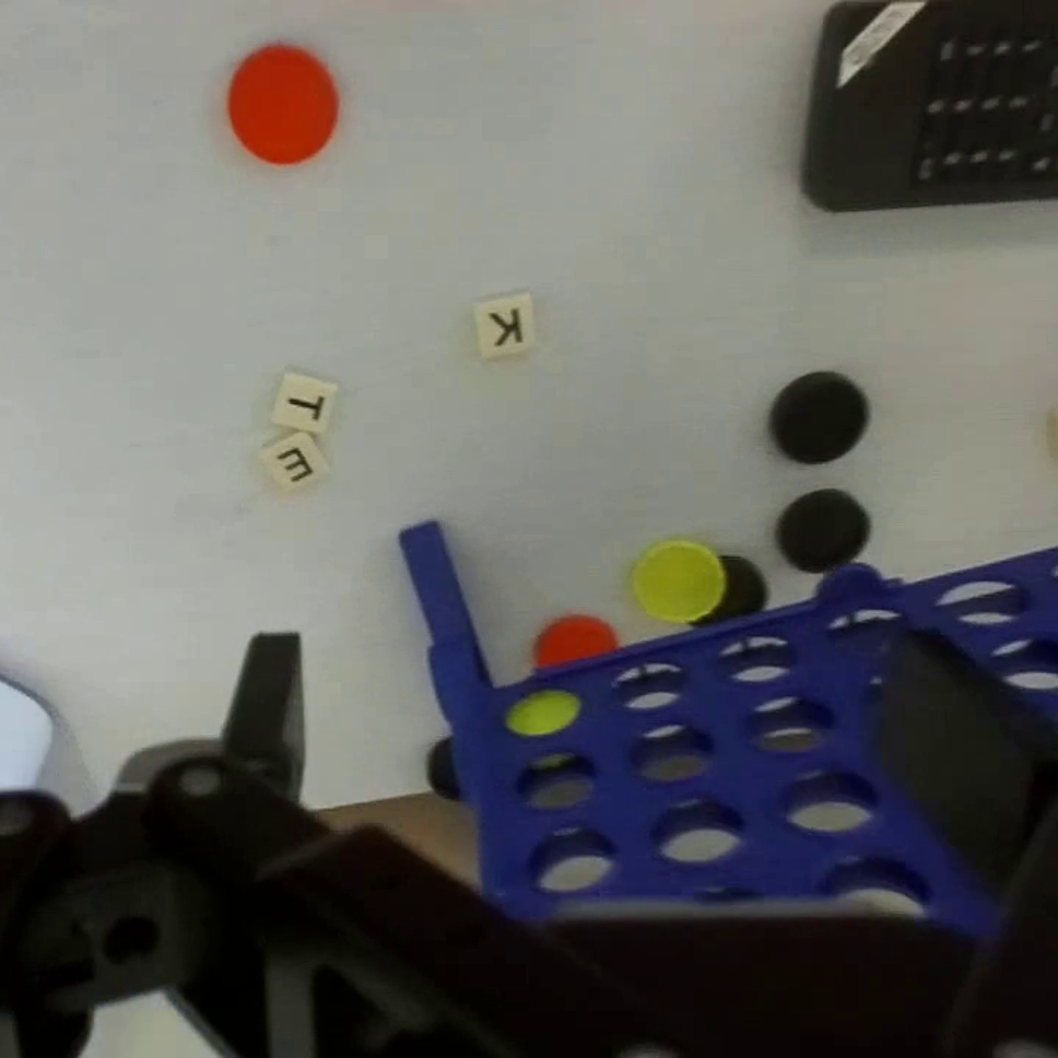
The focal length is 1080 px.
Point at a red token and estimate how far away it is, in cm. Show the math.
Location: (279, 100)
Endpoints: (242, 63), (324, 145)
Size in pixels = √((324 - 242)² + (145 - 63)²) = 116 px
Actual size ≈ 3.2 cm
Depth = focal length · actual size / size in pixels = 1080 · 3.2 / 116 = 29.8 cm
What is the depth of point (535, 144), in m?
0.326
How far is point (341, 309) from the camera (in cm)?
35.2
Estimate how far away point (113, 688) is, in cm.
43.4
